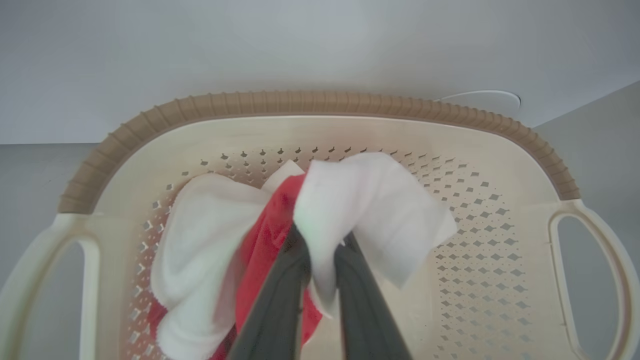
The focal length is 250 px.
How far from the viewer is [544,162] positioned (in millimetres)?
150

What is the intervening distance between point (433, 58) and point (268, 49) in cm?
9.8

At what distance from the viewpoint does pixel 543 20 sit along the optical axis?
0.118m

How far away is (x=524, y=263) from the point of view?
173mm

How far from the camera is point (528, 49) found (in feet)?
0.460

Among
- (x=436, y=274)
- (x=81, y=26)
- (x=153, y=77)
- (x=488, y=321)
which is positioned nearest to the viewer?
(x=81, y=26)

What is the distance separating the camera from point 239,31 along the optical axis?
115 millimetres

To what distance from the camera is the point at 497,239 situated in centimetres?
18.9

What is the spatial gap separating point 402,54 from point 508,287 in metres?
0.185

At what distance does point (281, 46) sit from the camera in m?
0.128

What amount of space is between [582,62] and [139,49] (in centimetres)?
27.4

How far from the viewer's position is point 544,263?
0.533ft

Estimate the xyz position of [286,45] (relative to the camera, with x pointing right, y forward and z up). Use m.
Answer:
(-0.018, 0.127, 0.079)

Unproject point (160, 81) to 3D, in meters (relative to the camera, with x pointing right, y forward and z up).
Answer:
(-0.097, 0.145, 0.070)

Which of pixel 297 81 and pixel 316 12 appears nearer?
pixel 316 12

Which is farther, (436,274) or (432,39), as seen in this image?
(436,274)

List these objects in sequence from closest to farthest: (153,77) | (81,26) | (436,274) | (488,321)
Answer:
1. (81,26)
2. (153,77)
3. (488,321)
4. (436,274)

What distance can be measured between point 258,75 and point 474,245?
215 mm

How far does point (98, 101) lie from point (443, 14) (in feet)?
0.715

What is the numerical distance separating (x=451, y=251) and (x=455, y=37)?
0.583ft

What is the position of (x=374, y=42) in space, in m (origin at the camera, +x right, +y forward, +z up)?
(0.029, 0.129, 0.082)

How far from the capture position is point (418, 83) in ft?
0.557

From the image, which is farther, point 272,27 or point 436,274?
point 436,274
